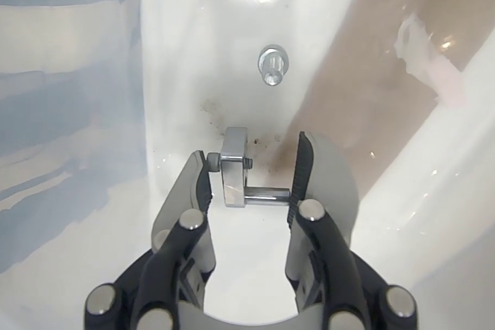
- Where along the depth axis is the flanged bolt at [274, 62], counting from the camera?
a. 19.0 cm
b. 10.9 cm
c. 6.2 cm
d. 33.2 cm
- b. 10.9 cm
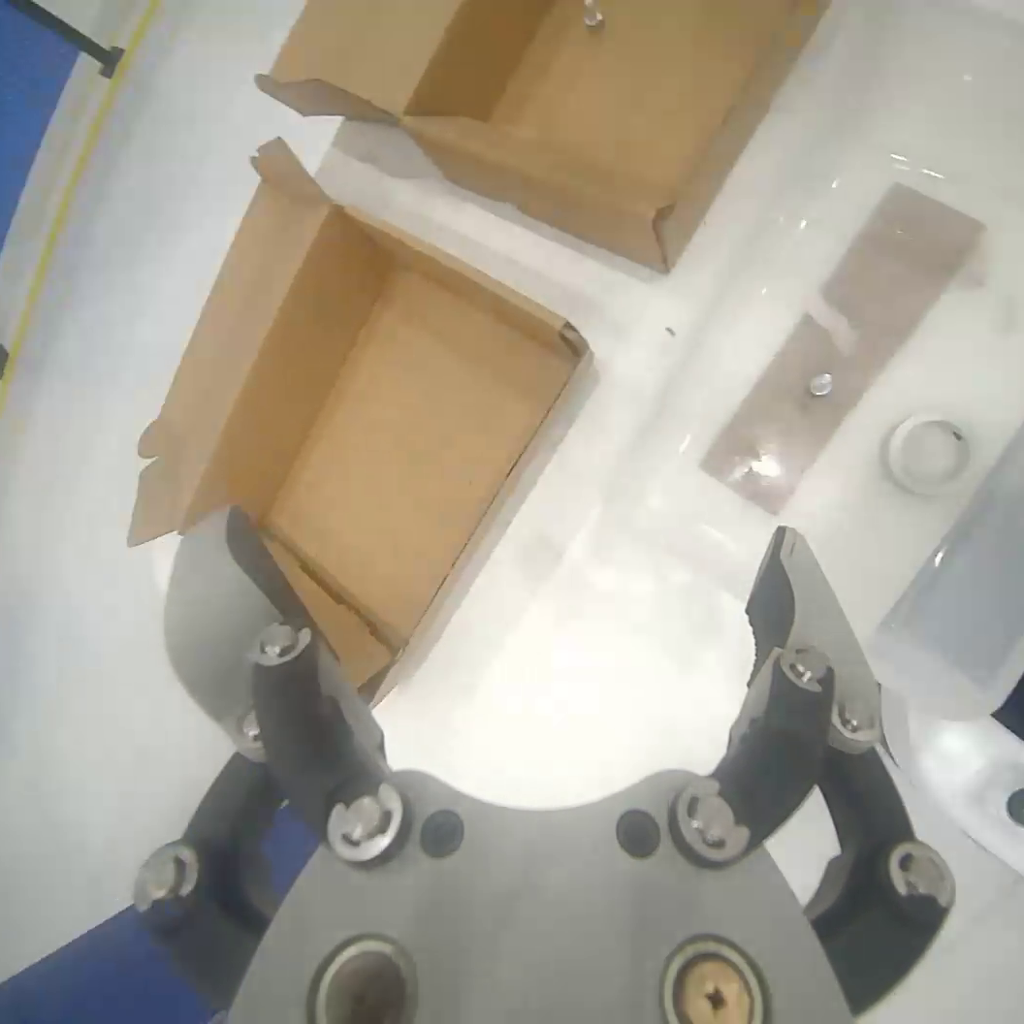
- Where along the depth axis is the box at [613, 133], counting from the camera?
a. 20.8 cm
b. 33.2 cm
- b. 33.2 cm
